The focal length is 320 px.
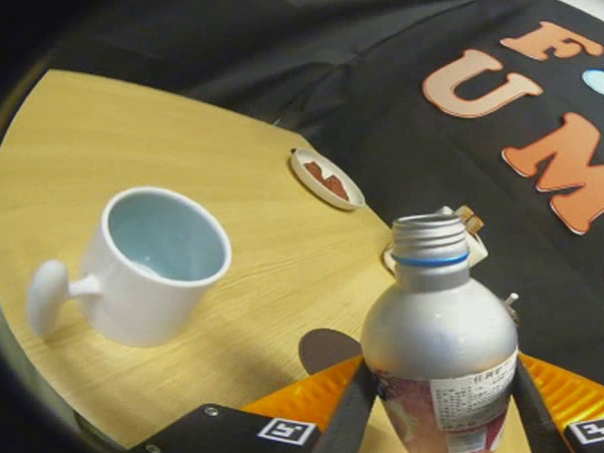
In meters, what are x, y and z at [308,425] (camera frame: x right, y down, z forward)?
(-0.005, 0.066, 0.080)

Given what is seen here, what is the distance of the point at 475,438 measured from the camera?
0.103 meters

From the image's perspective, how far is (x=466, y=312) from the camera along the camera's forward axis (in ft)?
0.330

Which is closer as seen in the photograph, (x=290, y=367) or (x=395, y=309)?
(x=395, y=309)

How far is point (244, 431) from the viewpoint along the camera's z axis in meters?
0.076

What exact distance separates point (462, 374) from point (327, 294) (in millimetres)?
351

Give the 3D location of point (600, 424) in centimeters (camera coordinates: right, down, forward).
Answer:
(7.2, 6.5, 4.2)

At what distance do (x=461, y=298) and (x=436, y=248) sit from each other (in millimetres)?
25

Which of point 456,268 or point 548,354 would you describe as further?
point 548,354

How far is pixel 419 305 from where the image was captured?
108mm

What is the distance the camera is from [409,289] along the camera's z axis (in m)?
0.113

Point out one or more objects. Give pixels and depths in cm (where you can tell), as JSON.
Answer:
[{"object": "silver bottle", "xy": [441, 344], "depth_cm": 9.8}, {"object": "white cup", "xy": [149, 263]}, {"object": "small round coaster", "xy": [327, 178]}, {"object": "light wood-grain table", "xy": [114, 133]}]

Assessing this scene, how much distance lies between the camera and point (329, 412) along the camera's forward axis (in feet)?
0.310

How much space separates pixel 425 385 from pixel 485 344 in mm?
29

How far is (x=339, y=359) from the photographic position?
337mm

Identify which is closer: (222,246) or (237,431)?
(237,431)

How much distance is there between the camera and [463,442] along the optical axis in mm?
104
